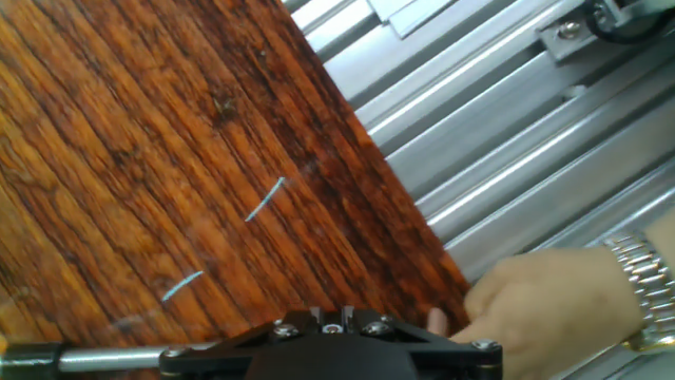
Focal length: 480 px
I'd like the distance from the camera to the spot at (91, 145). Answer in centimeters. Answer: Its depth is about 33 centimeters.
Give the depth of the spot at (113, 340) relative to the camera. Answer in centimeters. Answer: I'd estimate 34 centimeters.
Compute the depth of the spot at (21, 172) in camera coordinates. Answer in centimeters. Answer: 33 centimeters, roughly.
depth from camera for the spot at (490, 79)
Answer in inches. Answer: I'd say 13 inches.
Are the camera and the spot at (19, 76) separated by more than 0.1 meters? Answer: yes
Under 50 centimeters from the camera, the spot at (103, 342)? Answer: yes
